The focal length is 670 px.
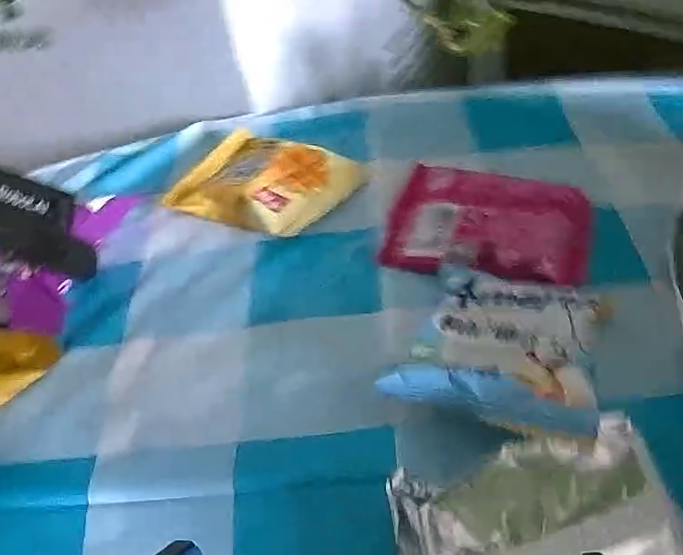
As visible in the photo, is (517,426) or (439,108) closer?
(517,426)

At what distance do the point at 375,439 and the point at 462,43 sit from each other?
18.5 cm

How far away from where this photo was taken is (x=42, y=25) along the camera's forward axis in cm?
41.0

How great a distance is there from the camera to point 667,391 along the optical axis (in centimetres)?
22.5

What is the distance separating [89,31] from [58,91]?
0.08 meters

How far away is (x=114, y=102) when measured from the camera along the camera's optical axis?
442mm

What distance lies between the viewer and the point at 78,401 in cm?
26.4

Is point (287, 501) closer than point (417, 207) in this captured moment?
Yes

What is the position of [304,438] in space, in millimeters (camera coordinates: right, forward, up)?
(-13, 235, -56)

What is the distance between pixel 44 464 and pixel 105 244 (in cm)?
13.1

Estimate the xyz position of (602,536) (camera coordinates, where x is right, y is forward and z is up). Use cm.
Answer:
(7.1, 16.6, -6.9)

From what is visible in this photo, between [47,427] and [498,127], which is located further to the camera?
[498,127]

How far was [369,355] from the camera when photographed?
0.847 ft

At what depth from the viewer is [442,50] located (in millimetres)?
631

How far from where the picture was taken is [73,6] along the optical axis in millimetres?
388

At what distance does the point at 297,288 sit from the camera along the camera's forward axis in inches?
11.43

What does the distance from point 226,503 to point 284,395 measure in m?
0.05
